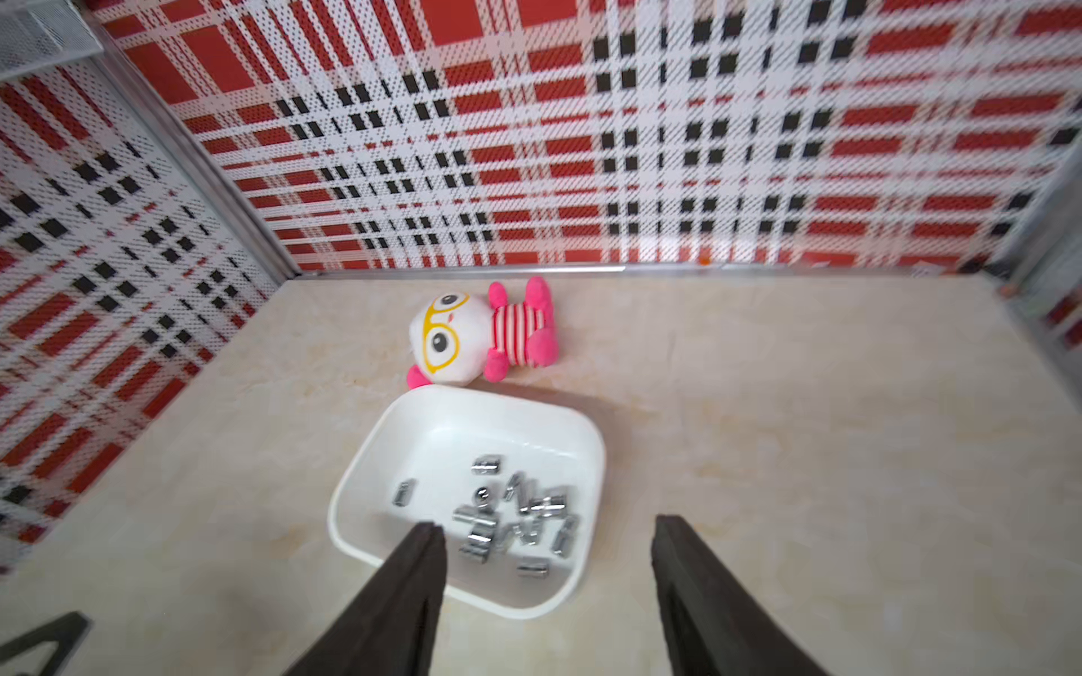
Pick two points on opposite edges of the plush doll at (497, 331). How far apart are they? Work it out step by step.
Real size ~ 18.1 cm
Endpoints: (411, 342), (554, 324)
Apparent size = sqrt((554 - 411)**2 + (342 - 324)**2) = 144 px
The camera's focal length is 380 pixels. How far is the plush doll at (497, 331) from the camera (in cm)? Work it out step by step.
Depth = focal length * real size / apparent size = 380 * 18.1 / 144 = 47.8 cm
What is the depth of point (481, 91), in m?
0.508
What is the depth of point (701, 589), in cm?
7.0
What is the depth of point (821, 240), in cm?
54.3
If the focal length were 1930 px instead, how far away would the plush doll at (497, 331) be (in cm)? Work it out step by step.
Depth = focal length * real size / apparent size = 1930 * 18.1 / 144 = 242.6 cm
